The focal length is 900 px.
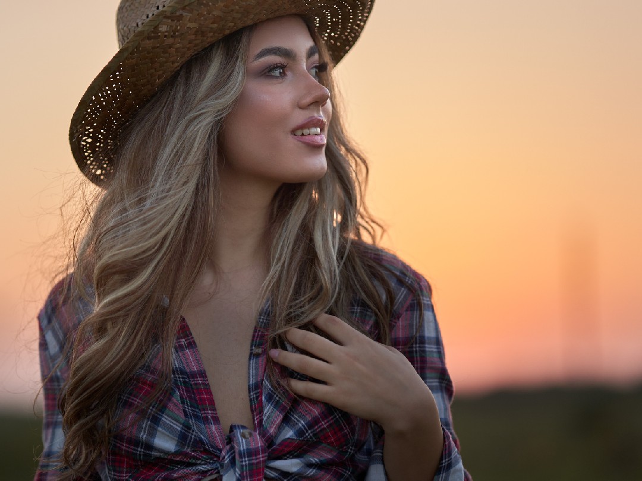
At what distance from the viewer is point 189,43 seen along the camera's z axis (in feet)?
9.48

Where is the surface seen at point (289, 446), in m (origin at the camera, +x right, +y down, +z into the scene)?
(-0.10, 0.63, 2.75)

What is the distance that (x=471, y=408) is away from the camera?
17229 mm

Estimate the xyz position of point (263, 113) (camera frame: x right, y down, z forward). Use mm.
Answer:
(-186, -409, 2894)

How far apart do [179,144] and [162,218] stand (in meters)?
0.25

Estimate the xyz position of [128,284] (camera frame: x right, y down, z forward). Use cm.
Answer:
(-61, 14, 283)

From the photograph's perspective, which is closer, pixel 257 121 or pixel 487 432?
pixel 257 121

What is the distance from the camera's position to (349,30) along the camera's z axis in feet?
11.4

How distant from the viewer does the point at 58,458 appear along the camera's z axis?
3.03 metres

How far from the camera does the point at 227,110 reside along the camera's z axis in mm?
2892

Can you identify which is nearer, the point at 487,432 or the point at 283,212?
the point at 283,212

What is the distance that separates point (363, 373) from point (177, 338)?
2.05ft

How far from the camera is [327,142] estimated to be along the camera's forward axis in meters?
3.34

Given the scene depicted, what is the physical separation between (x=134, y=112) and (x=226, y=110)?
424 mm

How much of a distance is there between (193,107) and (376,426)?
3.92 ft

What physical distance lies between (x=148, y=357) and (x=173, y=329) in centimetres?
12

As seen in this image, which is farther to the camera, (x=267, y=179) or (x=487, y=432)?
(x=487, y=432)

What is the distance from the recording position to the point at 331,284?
2.97 m

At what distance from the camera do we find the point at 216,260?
3.08m

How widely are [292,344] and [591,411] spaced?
11589 mm

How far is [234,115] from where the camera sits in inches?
116
